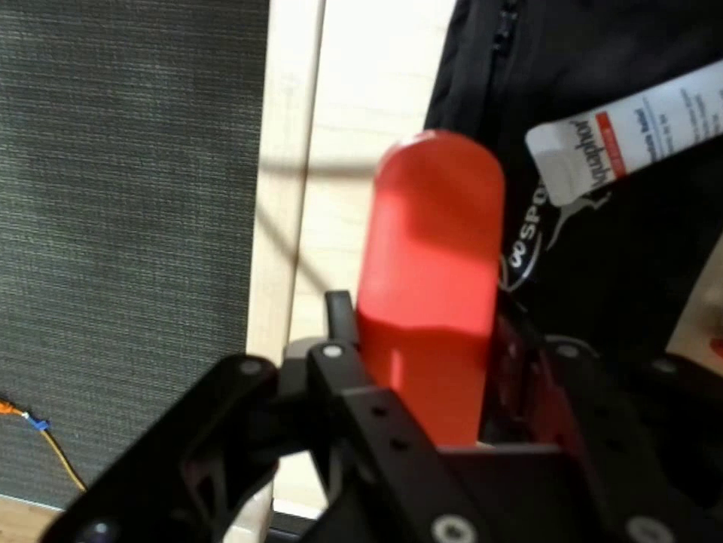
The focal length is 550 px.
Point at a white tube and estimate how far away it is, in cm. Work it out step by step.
Pixel: (656, 124)
Endpoints: (659, 84), (686, 149)
Size in pixels = sqrt((686 - 659)^2 + (149 - 84)^2) = 70 px
Real size ≈ 2.1 cm
Depth = focal length * real size / size in pixels = 550 * 2.1 / 70 = 16.5 cm
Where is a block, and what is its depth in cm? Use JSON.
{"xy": [433, 249], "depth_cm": 14.9}
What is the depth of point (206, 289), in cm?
107.3
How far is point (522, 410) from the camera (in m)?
0.139
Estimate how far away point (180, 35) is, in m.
0.895
